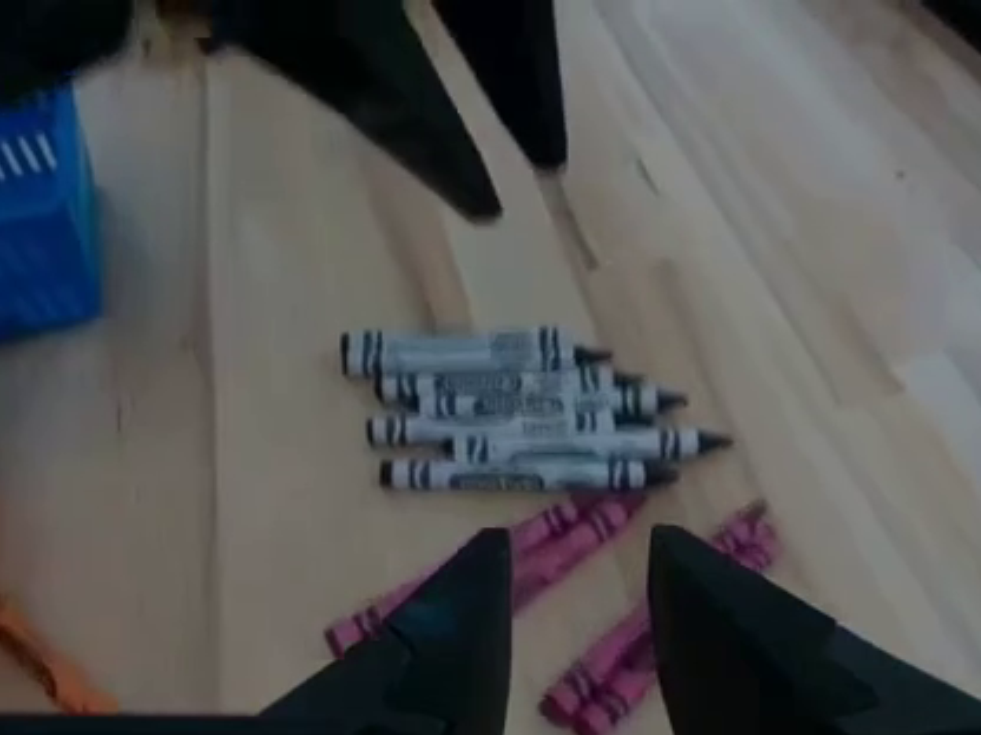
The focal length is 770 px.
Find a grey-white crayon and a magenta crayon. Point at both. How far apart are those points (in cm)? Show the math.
Grey-white crayon: at (534, 349), depth: about 26.8 cm
Magenta crayon: at (560, 517), depth: about 22.7 cm
Offset in the image plane: about 5.4 cm
Depth offset = 26.8 - 22.7 = 4.1 cm
Straight-line distance = sqrt(offset in the image plane^2 + depth offset^2) = sqrt(5.4^2 + 4.1^2) = 6.8 cm
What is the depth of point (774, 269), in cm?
29.9
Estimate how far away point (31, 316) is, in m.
0.267
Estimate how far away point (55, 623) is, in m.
0.213
